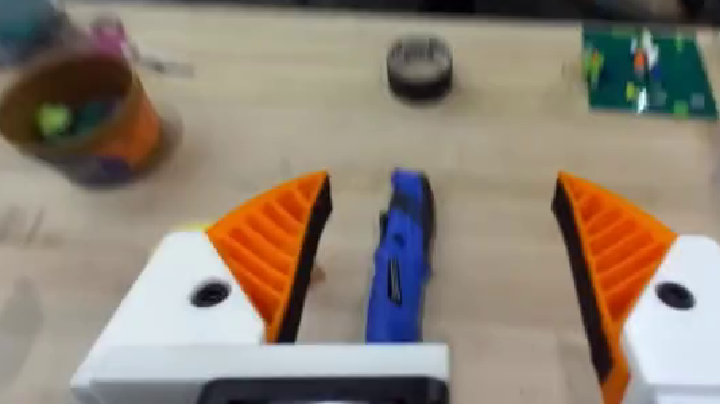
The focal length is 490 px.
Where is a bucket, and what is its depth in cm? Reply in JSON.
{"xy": [101, 156], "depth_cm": 51.1}
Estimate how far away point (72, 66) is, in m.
0.558
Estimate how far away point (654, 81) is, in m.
0.650
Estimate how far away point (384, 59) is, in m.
0.682
